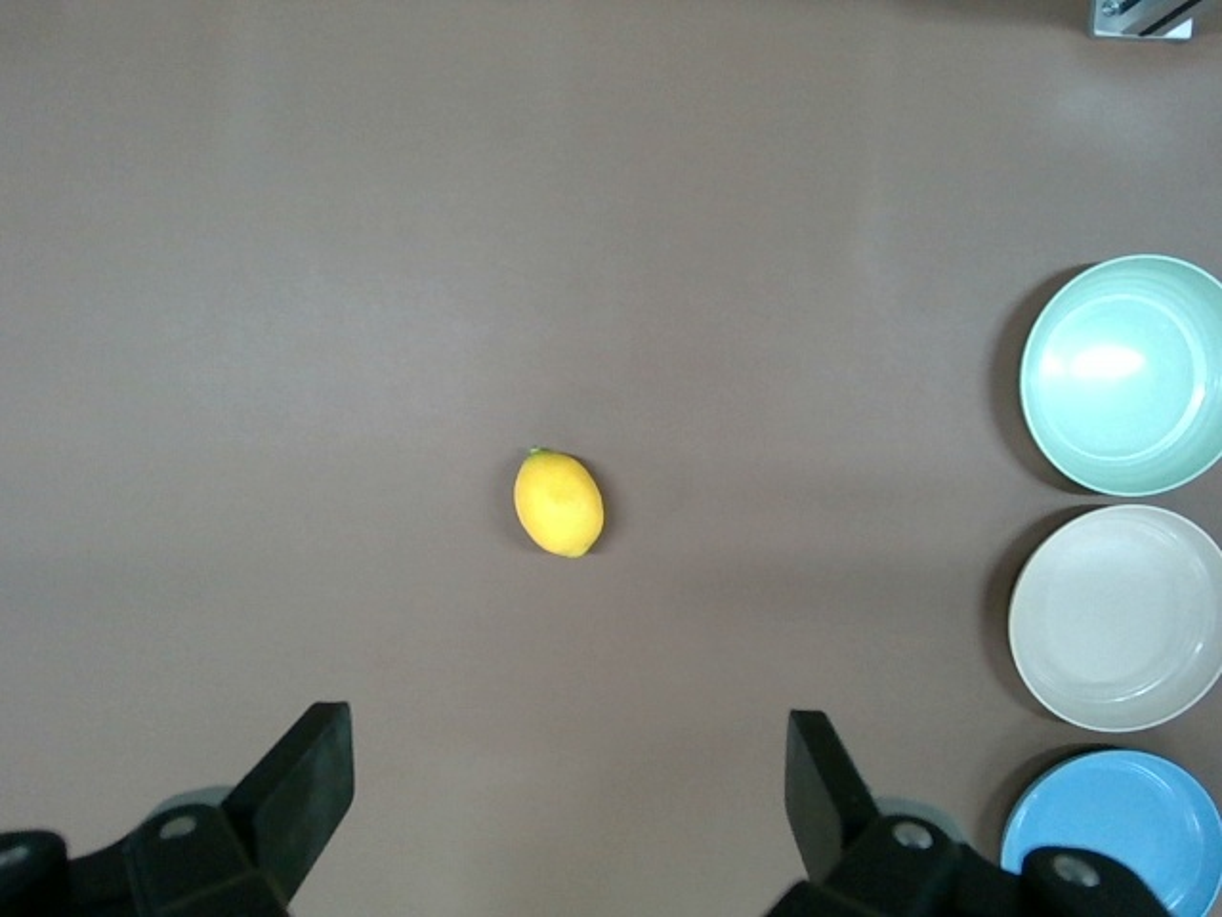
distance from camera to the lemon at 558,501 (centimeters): 57.8
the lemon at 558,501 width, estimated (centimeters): 6.8
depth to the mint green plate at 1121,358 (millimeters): 622
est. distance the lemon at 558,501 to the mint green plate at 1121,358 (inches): 19.3
